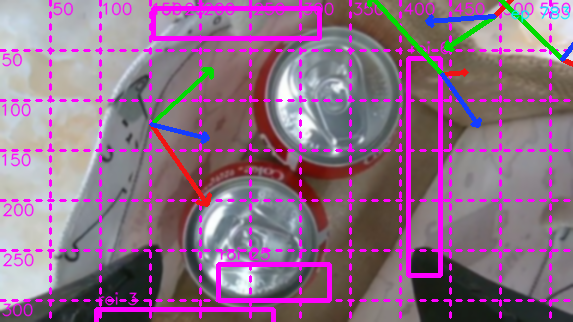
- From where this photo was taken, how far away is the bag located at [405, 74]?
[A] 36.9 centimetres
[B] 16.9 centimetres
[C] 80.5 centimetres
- B
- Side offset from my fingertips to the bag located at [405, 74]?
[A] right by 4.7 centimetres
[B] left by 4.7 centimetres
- A
